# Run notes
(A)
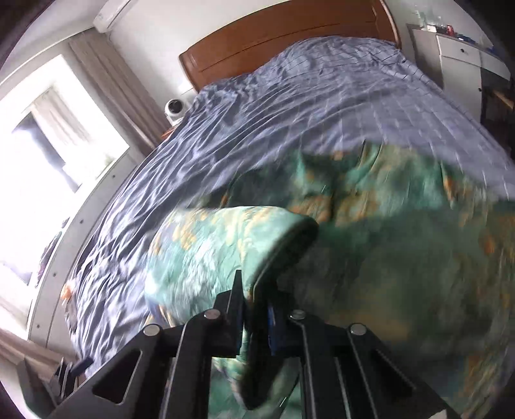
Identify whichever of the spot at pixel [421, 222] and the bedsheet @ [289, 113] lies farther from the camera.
The bedsheet @ [289, 113].

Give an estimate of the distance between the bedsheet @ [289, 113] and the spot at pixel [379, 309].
61.9 centimetres.

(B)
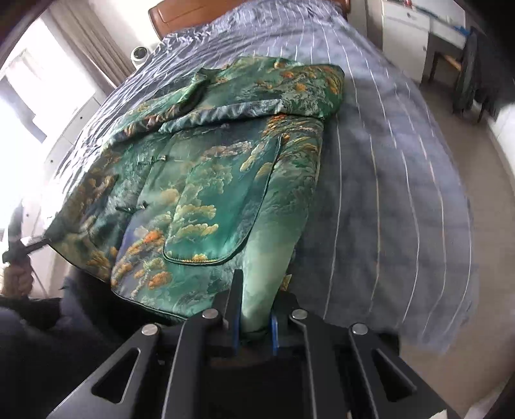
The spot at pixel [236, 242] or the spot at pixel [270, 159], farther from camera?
The spot at pixel [270, 159].

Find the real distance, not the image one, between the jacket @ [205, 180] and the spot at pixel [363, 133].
24.0 centimetres.

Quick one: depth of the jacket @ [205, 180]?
21.3 centimetres.

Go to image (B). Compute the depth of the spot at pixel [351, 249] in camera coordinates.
18.8 centimetres.

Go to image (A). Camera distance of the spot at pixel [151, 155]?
100.0 centimetres.

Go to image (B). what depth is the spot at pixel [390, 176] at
20.3 centimetres.

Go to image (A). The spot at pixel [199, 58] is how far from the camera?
126.1 centimetres.

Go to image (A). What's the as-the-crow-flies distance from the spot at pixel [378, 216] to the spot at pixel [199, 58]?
189.5 centimetres.

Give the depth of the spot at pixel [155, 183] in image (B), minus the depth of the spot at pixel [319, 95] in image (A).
-34.7 centimetres.

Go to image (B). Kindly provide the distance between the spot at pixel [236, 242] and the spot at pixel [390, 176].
20.9 centimetres.

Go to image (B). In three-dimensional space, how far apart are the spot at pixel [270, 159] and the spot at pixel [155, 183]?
16.8 centimetres.

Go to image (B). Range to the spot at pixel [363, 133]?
24.5 centimetres.

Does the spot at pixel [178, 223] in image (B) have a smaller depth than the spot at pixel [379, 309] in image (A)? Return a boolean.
False

